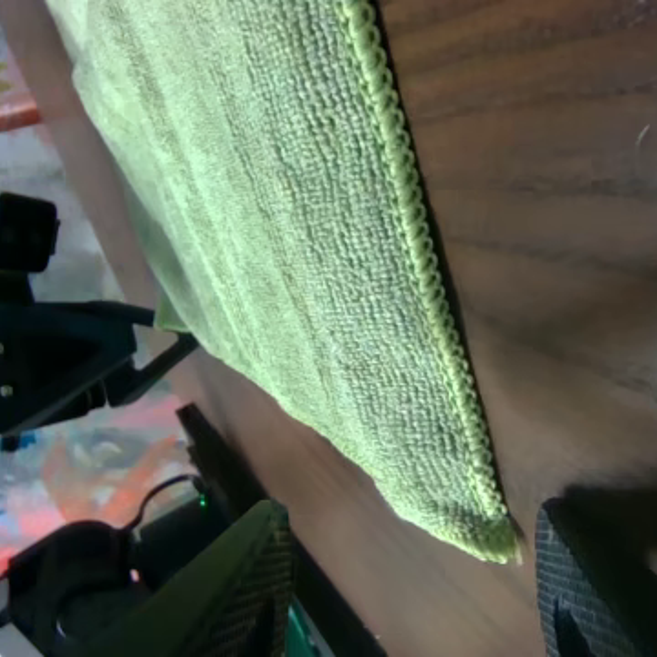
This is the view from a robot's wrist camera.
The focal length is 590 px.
1. Quick one: lateral offset from the jaws to the cloth at [236, 90] (centimeters)? No need to be exact.
4 centimeters left.
2. Would the hand remain short of the cloth at [236, 90] following a 10 centimeters forward move along its axis? Answer yes or no.
No.
3. If I want the jaws centered on the cloth at [236, 90] vertically in the wrist view, how far up or down do I go (centimeters)? No need to be exact.
6 centimeters up.
